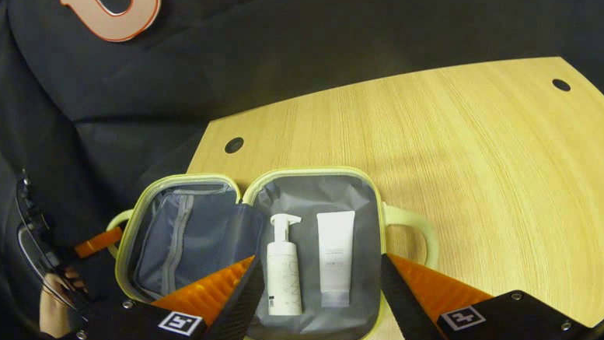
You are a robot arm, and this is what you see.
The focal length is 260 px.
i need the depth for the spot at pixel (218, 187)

Around 461 mm

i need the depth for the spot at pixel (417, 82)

Around 515 mm

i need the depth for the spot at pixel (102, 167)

Around 592 mm

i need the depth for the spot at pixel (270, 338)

Around 264 mm

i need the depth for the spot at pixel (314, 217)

Around 393 mm

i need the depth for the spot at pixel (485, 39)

Around 373 mm

